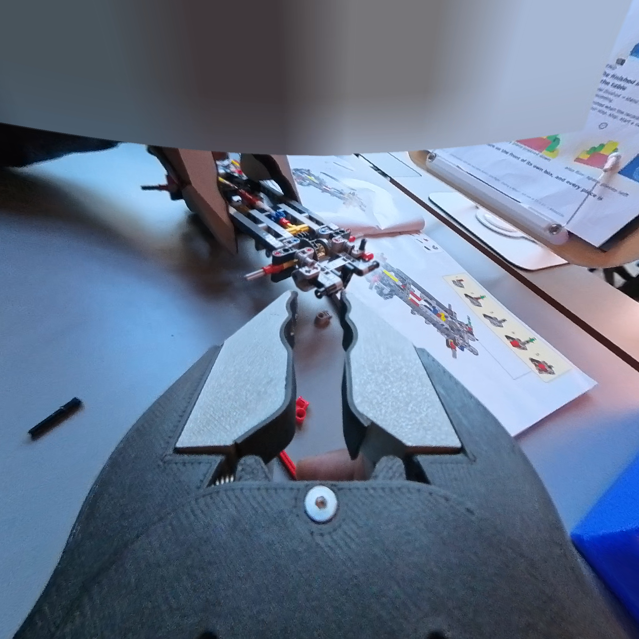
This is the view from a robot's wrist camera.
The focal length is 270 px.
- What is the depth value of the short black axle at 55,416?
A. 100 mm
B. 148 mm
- B.
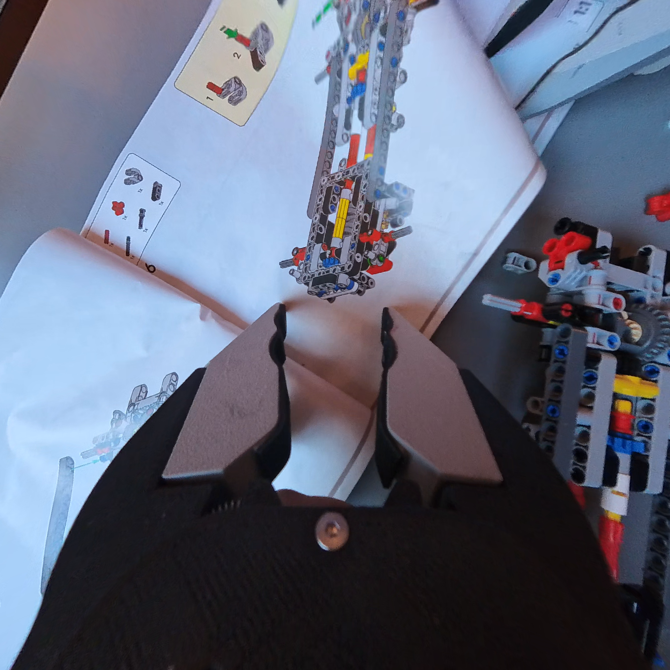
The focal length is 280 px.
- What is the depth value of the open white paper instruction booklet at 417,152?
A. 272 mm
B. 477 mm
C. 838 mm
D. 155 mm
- D.
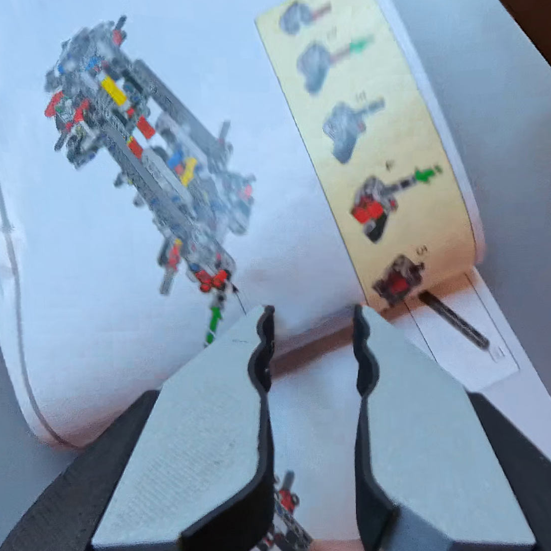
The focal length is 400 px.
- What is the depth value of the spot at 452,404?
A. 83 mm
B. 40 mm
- A.
